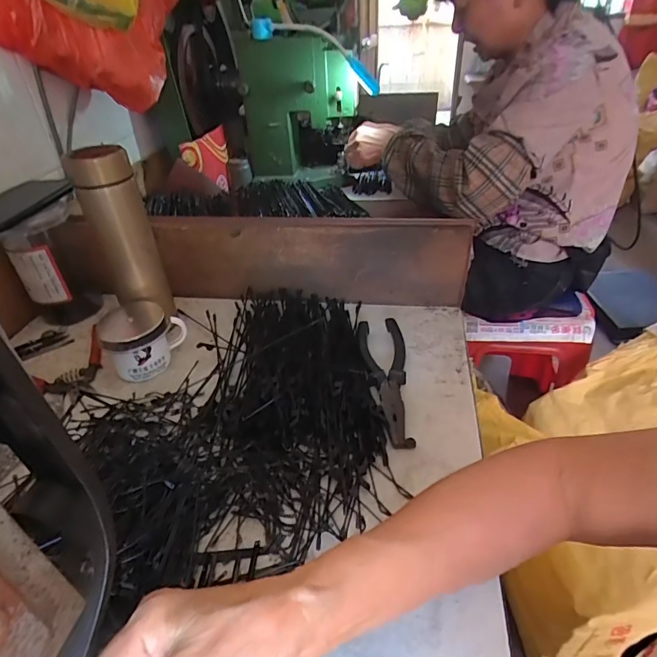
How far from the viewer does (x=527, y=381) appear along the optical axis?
1.44 metres

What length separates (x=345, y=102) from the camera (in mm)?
884

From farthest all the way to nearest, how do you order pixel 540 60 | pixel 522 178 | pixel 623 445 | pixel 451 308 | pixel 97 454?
pixel 522 178
pixel 540 60
pixel 451 308
pixel 97 454
pixel 623 445

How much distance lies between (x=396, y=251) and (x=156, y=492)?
1.230 feet

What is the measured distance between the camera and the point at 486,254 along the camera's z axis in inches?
35.73

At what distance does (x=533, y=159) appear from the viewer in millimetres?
728

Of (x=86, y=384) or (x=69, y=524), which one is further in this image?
(x=86, y=384)

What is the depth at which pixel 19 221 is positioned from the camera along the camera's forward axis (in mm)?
518

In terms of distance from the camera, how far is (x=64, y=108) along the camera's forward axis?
2.123 feet

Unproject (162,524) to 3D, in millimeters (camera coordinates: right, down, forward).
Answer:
(-128, 151, 340)

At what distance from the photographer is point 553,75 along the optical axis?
675 millimetres

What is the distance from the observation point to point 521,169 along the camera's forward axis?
736 mm

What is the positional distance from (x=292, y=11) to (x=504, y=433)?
85.3 cm

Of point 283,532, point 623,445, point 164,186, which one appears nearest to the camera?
point 623,445

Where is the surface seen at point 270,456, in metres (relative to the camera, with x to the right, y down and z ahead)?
(-0.052, 0.115, 0.398)

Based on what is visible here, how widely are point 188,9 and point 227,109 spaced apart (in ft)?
0.61

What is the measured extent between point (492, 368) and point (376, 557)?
1.37 meters

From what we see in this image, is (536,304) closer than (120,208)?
No

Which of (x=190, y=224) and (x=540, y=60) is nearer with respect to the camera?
(x=190, y=224)

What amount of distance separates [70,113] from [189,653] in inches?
28.73

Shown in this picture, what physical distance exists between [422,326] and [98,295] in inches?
18.45

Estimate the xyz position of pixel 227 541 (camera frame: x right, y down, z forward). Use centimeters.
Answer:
(-7.9, 16.6, 34.5)

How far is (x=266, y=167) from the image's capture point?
0.98 metres
